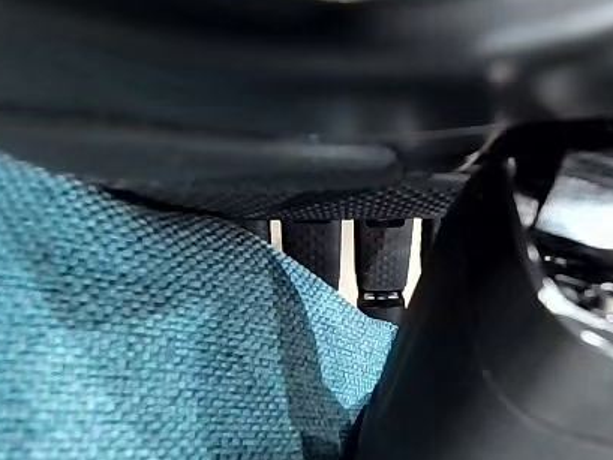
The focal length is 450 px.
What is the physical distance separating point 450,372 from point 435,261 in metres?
0.017

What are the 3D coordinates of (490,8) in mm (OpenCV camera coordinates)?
(19, -23, 47)

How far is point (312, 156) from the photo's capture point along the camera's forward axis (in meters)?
0.063

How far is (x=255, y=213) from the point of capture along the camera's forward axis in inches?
3.26

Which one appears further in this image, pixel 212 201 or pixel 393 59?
pixel 212 201

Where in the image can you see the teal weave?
(54, 402)

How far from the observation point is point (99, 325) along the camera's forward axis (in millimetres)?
73

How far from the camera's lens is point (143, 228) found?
0.079 m

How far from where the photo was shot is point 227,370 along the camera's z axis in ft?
0.244

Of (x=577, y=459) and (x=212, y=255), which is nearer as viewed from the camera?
(x=577, y=459)

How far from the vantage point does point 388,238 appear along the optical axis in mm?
130

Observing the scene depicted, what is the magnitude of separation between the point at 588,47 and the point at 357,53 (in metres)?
0.025

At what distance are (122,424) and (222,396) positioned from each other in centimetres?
1.4

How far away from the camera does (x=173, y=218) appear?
0.079 metres

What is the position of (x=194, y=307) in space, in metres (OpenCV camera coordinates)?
(-0.018, 0.013, 0.076)

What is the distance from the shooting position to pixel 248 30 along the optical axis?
5.0 centimetres
